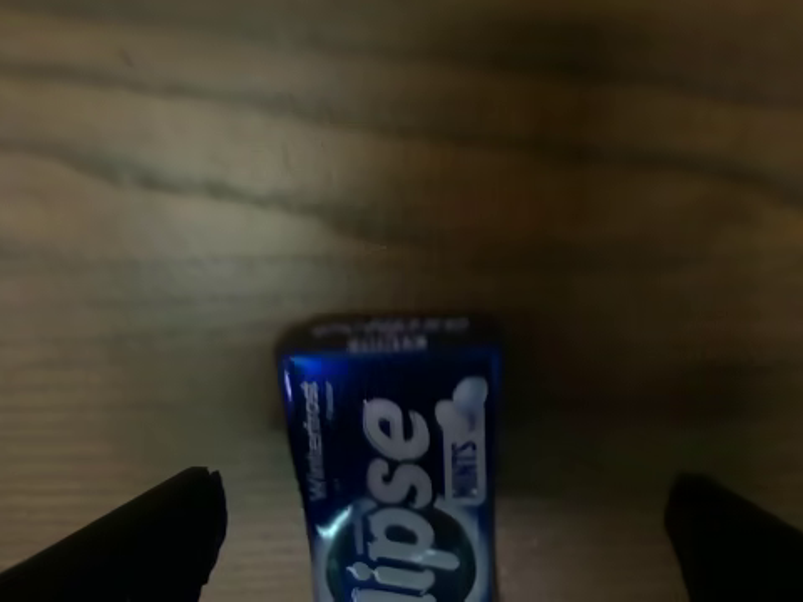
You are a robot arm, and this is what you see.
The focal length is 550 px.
Prompt: Give me the depth of the blue mint pack at 395,452. Answer in centimetres. Answer in a sentence.
Response: The depth of the blue mint pack at 395,452 is 8.9 cm.

Prompt: If I wanted my jaws lined up with the blue mint pack at 395,452, how far would I slide sideways? Answer in centimetres. Answer in a sentence.
Response: The side offset from the fingertips to the blue mint pack at 395,452 works out to 0.9 cm left.

Prompt: How far above or below the gripper's pointing line is the blue mint pack at 395,452 in the wrist camera image? Answer in centimetres. Answer in a sentence.
Response: In the wrist camera image, the vertical offset of the blue mint pack at 395,452 from the gripper's pointing line is 1.1 cm up.

